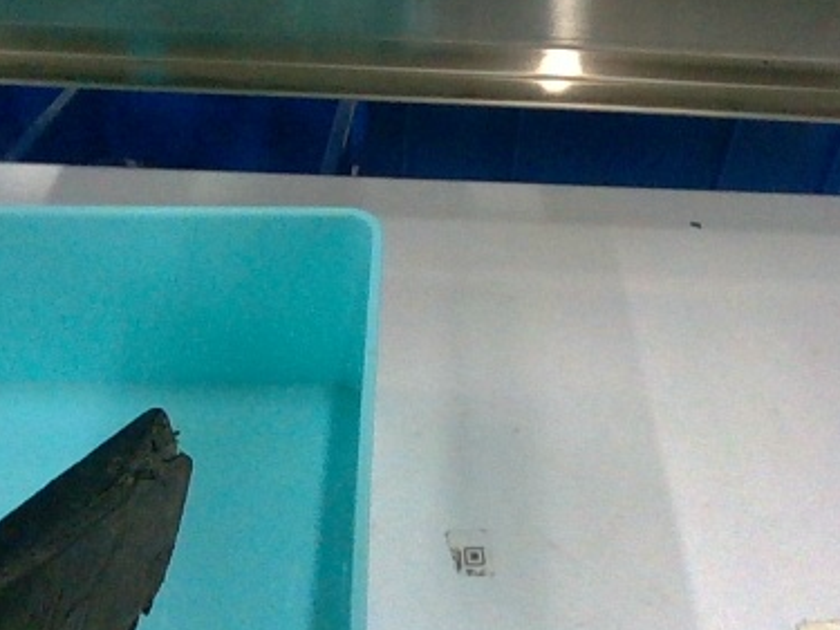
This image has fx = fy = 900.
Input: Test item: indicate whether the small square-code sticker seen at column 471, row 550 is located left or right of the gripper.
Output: left
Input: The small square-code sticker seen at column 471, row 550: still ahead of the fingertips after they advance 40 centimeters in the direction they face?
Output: No
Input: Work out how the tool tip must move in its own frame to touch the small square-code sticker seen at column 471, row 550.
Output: 1.3 centimeters left, 21.2 centimeters down and 16.6 centimeters forward
